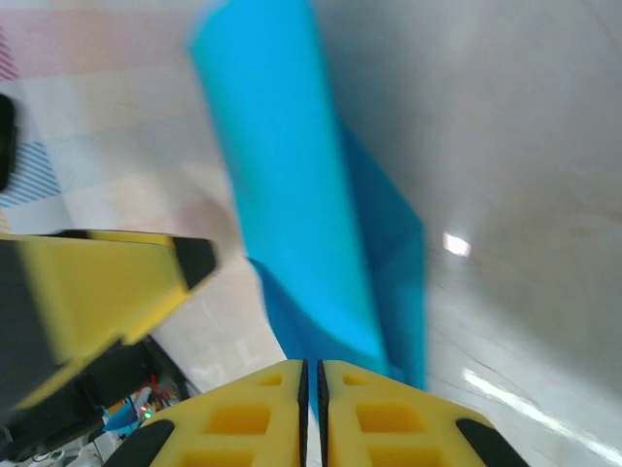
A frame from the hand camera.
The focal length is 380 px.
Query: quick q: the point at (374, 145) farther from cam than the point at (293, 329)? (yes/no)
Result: no
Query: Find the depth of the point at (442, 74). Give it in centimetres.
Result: approximately 8.3 cm
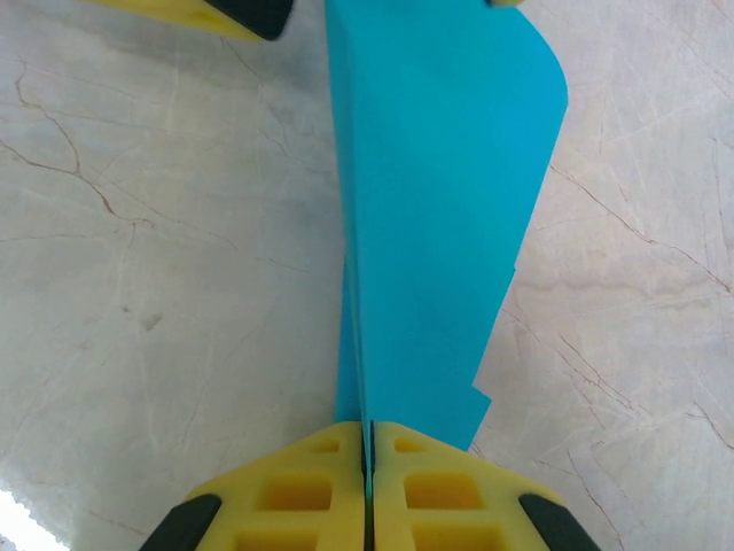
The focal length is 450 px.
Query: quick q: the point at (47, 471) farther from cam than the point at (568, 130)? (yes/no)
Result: no
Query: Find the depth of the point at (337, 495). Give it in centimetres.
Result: approximately 6.3 cm
